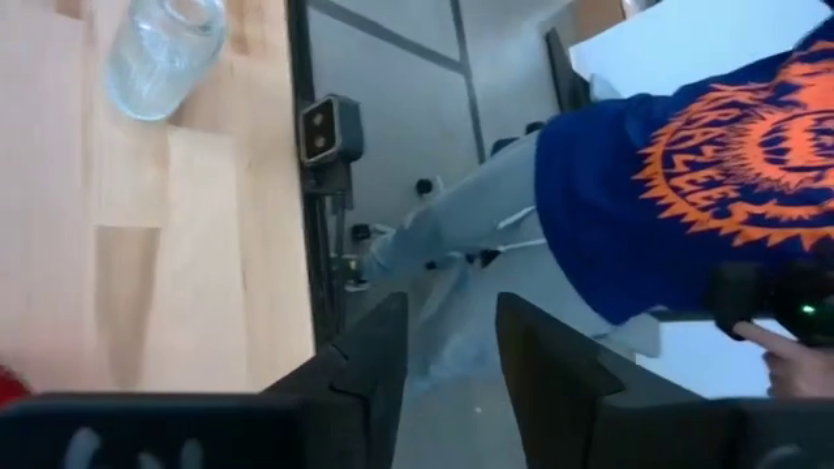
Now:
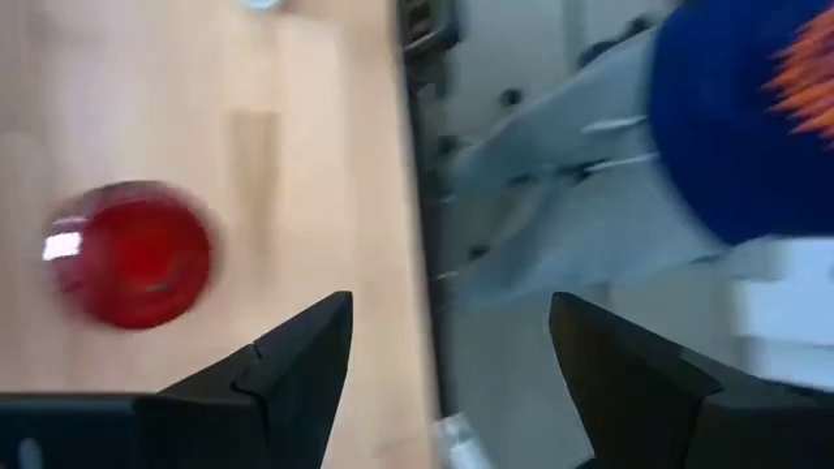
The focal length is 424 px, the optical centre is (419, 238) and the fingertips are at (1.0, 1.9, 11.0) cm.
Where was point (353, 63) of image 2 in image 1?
[247, 173]
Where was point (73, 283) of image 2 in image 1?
out of view
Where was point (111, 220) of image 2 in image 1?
out of view
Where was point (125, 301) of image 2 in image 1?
out of view
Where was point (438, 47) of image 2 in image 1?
[336, 162]
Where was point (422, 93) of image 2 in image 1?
[321, 202]
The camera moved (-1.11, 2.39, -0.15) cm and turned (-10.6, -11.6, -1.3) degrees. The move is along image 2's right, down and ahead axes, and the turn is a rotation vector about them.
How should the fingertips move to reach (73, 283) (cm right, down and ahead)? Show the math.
In image 1: out of view, so can't triangulate
Estimated depth ≈ 12.7 cm
Right of the camera = (x − centre x) × depth / focal length = (73 − 419) × 12.7 / 424 = -10.4 cm
Down from the camera = (y − centre y) × depth / focal length = (283 − 238) × 12.7 / 424 = 1.3 cm
From the fingertips = (right, down, depth) − fingertips = (-10.4, 1.3, 12.7) − (1.0, 1.9, 11.0) = (-11.4, -0.6, 1.7) cm
Between the fingers? no
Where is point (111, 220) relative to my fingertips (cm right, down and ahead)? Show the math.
In image 1: out of view, so can't triangulate
Estimated depth ≈ 12.9 cm
Right of the camera = (x − centre x) × depth / focal length = (111 − 419) × 12.9 / 424 = -9.4 cm
Down from the camera = (y − centre y) × depth / focal length = (220 − 238) × 12.9 / 424 = -0.5 cm
From the fingertips = (right, down, depth) − fingertips = (-9.4, -0.5, 12.9) − (1.0, 1.9, 11.0) = (-10.4, -2.4, 1.9) cm
Between the fingers? no
